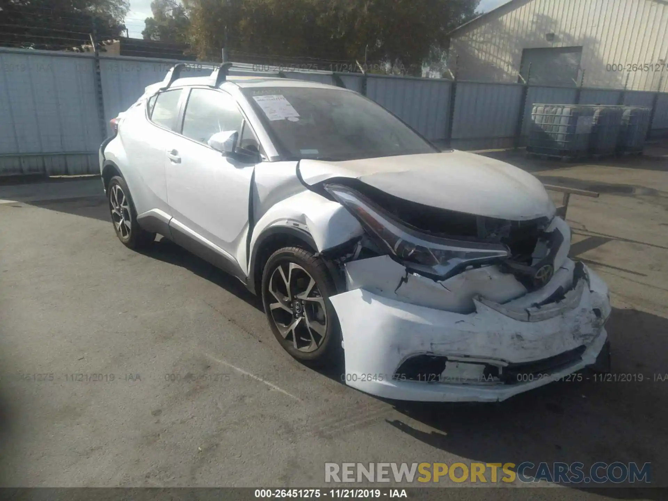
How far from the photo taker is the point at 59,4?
83.6 feet

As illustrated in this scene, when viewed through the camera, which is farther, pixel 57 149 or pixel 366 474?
pixel 57 149

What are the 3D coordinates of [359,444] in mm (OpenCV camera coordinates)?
(129, 976, 2568)

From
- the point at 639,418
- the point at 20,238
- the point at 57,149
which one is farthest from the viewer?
the point at 57,149

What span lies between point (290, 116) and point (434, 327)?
1.95 meters

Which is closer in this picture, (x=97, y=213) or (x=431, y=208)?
(x=431, y=208)

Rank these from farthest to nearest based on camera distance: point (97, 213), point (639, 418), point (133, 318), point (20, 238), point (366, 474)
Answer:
point (97, 213)
point (20, 238)
point (133, 318)
point (639, 418)
point (366, 474)

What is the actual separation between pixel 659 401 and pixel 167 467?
276cm

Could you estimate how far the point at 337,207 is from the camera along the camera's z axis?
273 cm

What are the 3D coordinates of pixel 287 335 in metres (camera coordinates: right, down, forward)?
(-0.30, 0.54, 3.25)

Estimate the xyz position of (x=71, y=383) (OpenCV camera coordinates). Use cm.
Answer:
(-154, 78, 300)

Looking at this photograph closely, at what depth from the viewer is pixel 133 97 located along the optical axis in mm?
9898

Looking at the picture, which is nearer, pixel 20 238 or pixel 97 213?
pixel 20 238

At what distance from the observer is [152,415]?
9.01 ft

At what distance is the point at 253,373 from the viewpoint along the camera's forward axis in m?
3.15

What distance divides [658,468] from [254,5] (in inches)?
989

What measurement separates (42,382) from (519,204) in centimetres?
294

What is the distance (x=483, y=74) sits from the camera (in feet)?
93.5

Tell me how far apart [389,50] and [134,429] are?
2581 cm

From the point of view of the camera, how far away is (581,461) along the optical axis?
2502 mm

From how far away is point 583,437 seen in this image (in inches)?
105

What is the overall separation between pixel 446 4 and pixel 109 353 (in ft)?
92.0

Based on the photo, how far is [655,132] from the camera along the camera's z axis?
22.2 metres
